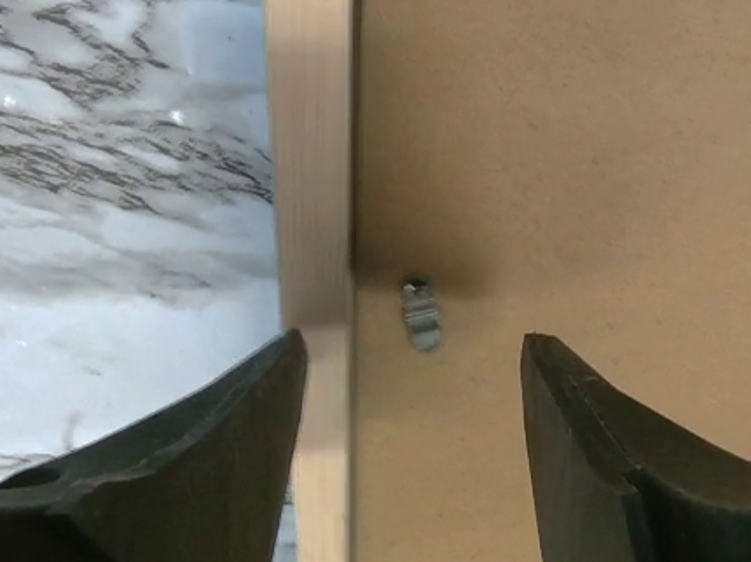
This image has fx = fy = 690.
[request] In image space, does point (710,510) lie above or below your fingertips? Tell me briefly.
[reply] In the image, point (710,510) is below the fingertips.
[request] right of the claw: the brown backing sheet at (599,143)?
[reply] Yes
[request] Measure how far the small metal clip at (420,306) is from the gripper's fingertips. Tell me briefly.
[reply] My estimate: 2.0 cm.
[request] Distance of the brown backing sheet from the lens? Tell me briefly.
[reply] It's about 15.2 cm away.
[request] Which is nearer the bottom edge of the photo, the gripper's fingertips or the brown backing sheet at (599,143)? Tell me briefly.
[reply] The gripper's fingertips are closer to the bottom edge than the brown backing sheet at (599,143).
